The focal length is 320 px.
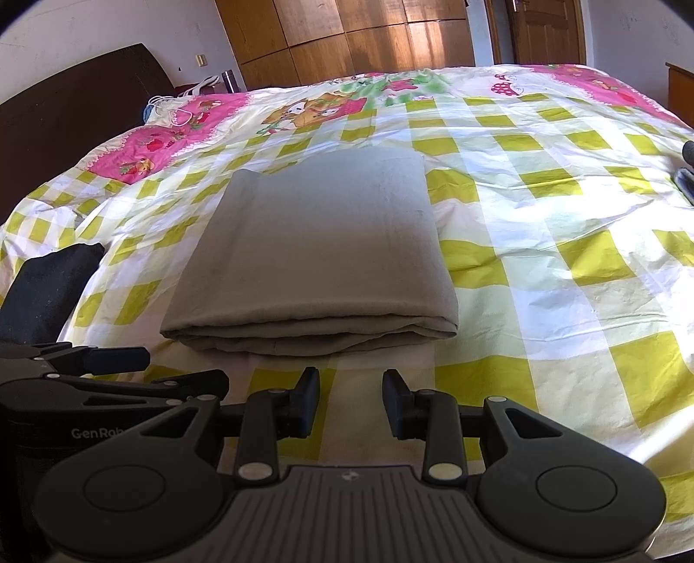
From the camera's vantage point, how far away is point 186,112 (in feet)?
3.391

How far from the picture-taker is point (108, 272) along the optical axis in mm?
363

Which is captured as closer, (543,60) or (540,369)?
(540,369)

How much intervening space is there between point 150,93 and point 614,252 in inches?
66.90

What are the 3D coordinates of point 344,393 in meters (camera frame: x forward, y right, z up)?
(0.172, -0.003, -0.050)

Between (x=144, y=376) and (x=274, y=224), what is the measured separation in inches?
6.40

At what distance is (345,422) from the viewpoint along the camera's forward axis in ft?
0.524

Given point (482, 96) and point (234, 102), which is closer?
point (482, 96)

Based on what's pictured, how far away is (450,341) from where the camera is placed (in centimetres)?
17.9

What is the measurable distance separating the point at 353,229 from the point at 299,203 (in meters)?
0.067

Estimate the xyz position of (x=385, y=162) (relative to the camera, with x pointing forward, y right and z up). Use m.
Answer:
(0.293, 0.034, 0.135)

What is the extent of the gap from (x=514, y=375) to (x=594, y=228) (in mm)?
171

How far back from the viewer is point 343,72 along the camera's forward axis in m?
1.868

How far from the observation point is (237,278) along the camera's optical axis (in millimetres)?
212

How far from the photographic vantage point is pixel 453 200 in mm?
276

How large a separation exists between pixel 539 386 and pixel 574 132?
0.403 metres

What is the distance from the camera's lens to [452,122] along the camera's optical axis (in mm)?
427

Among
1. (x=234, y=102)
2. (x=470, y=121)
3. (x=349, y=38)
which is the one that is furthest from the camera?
(x=349, y=38)

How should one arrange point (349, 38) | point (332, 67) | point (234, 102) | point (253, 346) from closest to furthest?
point (253, 346) → point (234, 102) → point (349, 38) → point (332, 67)

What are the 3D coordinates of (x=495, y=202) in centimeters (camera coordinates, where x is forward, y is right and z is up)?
(26.3, 13.2, 9.0)

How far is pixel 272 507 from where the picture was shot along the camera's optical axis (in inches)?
1.83

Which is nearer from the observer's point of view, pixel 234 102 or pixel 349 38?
pixel 234 102

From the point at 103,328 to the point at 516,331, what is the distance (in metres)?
0.390
